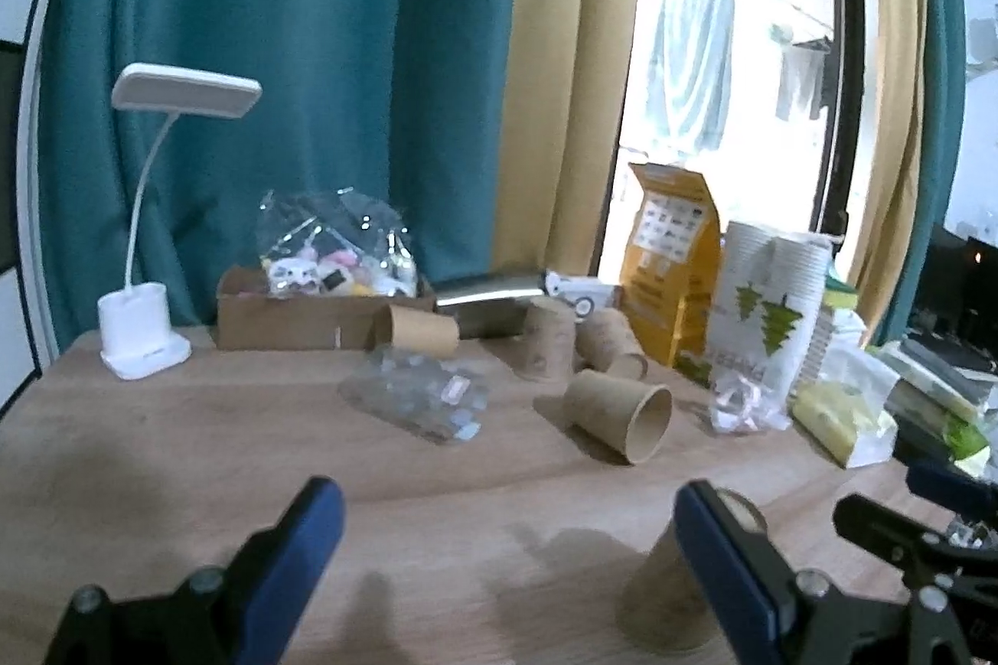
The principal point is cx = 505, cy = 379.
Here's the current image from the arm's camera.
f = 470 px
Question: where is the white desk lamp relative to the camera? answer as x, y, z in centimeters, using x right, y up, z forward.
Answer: -40.4, 2.3, 40.5

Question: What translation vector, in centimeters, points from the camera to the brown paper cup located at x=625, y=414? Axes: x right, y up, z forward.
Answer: 9.8, -4.0, 38.2

